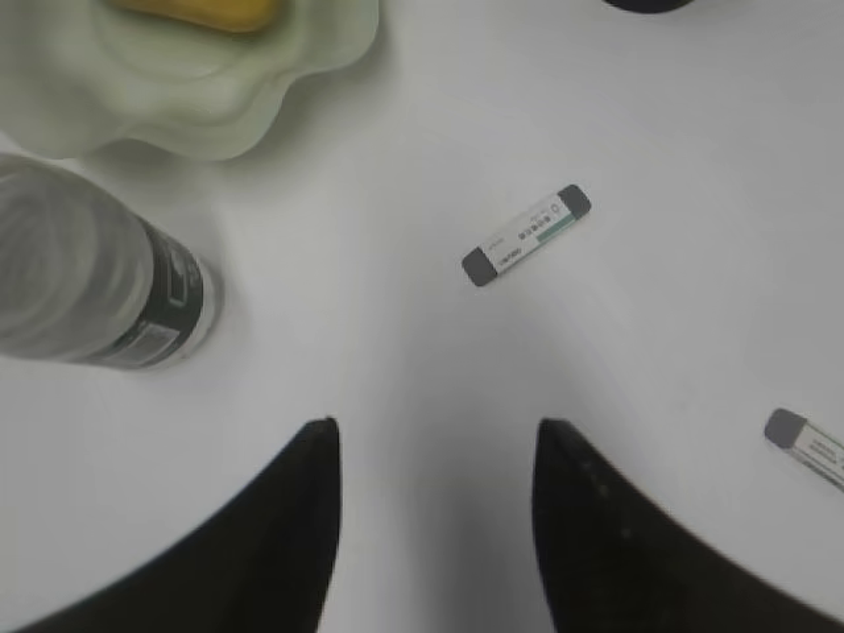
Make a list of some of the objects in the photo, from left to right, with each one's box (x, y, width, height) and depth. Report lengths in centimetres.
pale green bowl: [0, 0, 378, 160]; 30.4 cm
clear glass jar: [0, 154, 218, 215]; 19.1 cm
small white rectangular stick: [463, 185, 128, 102]; 29.9 cm
small white rectangular stick: [765, 409, 79, 82]; 28.3 cm

